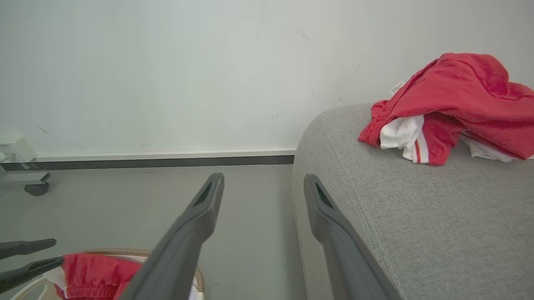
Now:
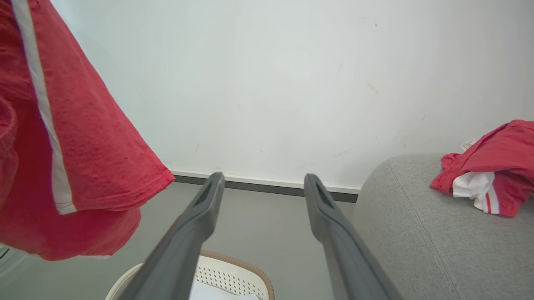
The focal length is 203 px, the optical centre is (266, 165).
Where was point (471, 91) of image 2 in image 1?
[402, 34]
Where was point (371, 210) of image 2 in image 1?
[303, 173]
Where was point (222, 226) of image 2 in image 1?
[155, 210]
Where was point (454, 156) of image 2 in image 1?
[384, 102]
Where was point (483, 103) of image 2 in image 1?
[413, 47]
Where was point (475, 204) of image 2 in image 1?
[404, 154]
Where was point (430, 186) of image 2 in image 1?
[358, 139]
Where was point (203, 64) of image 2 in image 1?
[88, 10]
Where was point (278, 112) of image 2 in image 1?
[199, 69]
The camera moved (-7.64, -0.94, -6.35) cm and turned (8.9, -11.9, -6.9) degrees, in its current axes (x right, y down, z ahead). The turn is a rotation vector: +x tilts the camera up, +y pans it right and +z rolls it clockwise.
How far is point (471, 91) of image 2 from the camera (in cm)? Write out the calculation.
Same point in image 1: (402, 34)
Lens distortion: too large to triangulate
Depth by eye ≈ 52.6 cm
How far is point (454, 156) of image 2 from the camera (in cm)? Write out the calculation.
Same point in image 1: (384, 102)
Lens distortion: too large to triangulate
Depth by eye ≈ 36.8 cm
